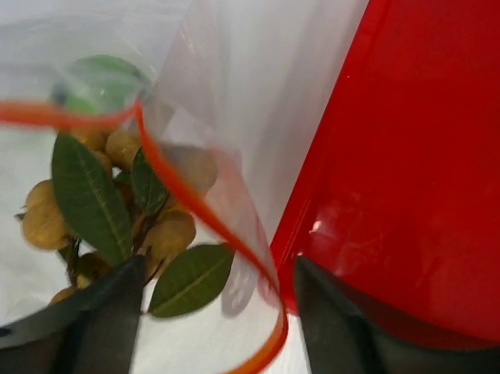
For the fingertips to be even with the green leaf at x=90, y=204, the arm must advance 4.5 centimetres.
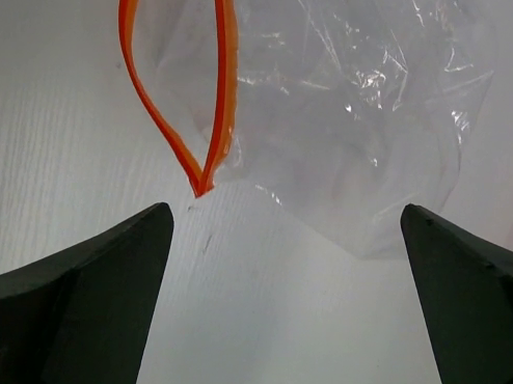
For the fingertips to be even with the bag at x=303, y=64, the arm must advance 16.6 centimetres.
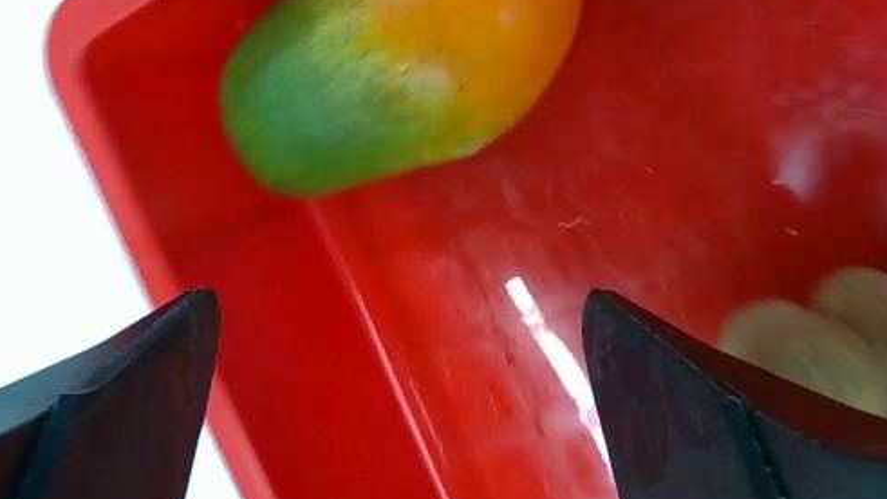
For the fingertips to be even with the mango, the arm must advance 5.7 centimetres.
